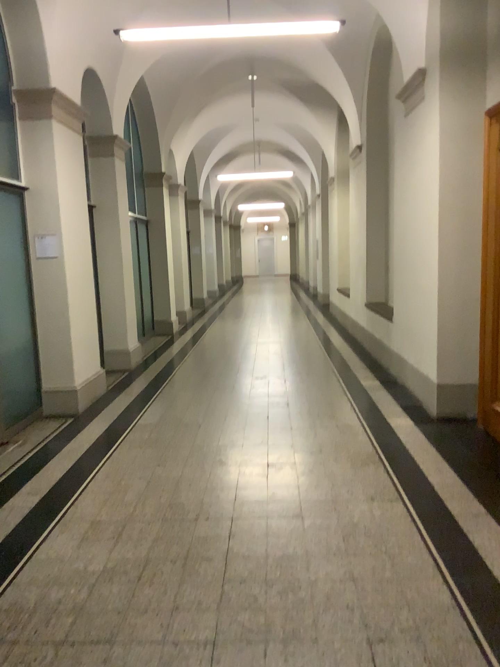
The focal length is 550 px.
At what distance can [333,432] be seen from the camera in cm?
455

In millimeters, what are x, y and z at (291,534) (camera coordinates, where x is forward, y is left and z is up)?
(2957, -229, -1111)

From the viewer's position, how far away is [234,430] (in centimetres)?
467

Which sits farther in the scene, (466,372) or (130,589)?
(466,372)

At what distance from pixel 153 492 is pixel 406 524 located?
1.56 metres

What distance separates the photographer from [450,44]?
447 centimetres

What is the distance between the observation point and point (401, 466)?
151 inches

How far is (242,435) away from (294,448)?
0.51 m

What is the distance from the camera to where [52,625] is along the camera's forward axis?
229 cm

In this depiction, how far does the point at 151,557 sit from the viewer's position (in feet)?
9.09

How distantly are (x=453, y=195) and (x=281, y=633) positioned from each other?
12.2ft

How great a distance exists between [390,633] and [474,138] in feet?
12.7

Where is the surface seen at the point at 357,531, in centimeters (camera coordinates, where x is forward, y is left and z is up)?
(297, -58, -110)

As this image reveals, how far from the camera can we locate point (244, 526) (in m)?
3.06

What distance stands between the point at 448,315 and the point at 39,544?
3.60m

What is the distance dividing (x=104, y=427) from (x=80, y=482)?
3.75 feet

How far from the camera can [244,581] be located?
255 cm

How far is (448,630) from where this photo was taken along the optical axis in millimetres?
2176

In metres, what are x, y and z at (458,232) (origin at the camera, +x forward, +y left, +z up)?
(4.69, -1.78, 0.80)
